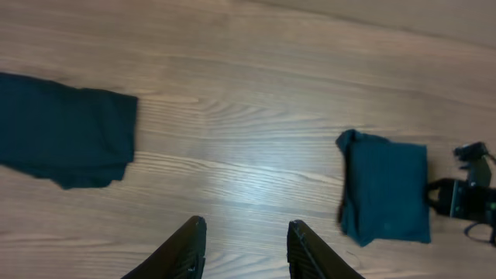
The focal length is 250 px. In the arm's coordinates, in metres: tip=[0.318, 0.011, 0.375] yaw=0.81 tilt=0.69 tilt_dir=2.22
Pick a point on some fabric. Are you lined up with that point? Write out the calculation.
Fabric: pixel (67, 124)
Where the gripper would land if lowered vertically: (219, 204)
Offset right in the image ≈ -0.257 m
Offset up in the image ≈ 0.128 m
Image right, in the arm's axes = (cos(yaw), sin(yaw)) = (cos(0.81), sin(0.81)) = (0.689, 0.724)
Image up, in the arm's axes = (-sin(yaw), cos(yaw)) = (-0.724, 0.689)
Move = offset right × image right + offset up × image up = -0.257 × (0.689, 0.724) + 0.128 × (-0.724, 0.689) = (-0.270, -0.098) m
New position = tip + move = (0.318, 0.011) + (-0.270, -0.098) = (0.048, -0.087) m
Distance to move = √((-0.270)² + (-0.098)²) = 0.287 m
Lined up (within 0.02 m)? 0.287 ≥ 0.02, so no
